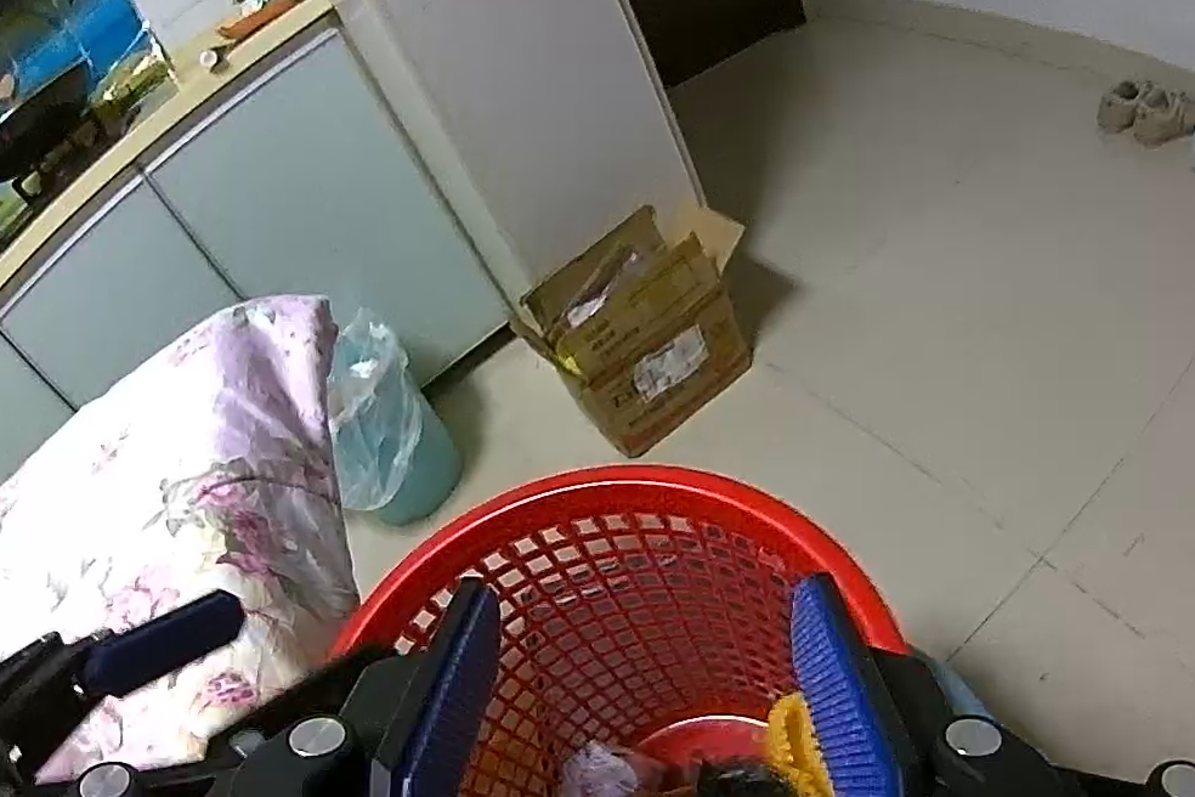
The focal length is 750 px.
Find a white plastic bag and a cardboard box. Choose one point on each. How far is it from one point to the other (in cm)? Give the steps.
White plastic bag: at (373, 397), depth ≈ 107.4 cm
Cardboard box: at (636, 321), depth ≈ 103.9 cm
Gap across the image ≈ 41.0 cm
Depth gap = 107.4 − 103.9 = 3.5 cm
Total distance = √(gap across the image² + depth gap²) = √(41.0² + 3.5²) = 41.1 cm
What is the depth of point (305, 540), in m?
0.342
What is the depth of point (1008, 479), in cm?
91.2
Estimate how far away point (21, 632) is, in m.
0.311
